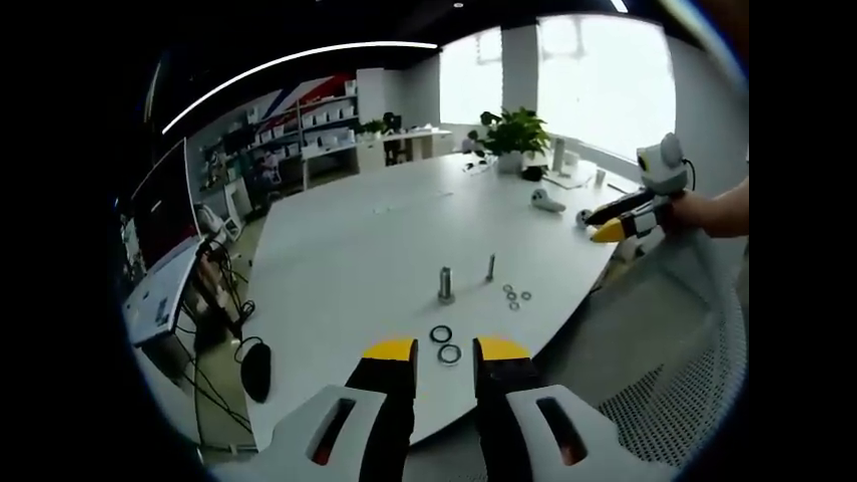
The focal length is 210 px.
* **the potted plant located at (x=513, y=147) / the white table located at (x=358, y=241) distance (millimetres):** 830
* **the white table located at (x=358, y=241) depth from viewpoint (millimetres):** 533
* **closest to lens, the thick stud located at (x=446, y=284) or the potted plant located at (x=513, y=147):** thick stud
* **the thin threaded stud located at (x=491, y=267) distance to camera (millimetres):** 390
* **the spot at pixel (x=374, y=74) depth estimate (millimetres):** 3945
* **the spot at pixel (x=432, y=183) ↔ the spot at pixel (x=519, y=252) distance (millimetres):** 553
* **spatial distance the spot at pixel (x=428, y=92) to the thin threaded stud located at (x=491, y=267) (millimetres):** 5075
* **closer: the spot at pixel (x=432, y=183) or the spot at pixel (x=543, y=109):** spot at pixel (x=432, y=183)
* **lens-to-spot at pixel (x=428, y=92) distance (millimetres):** 3990
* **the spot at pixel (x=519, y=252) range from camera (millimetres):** 478
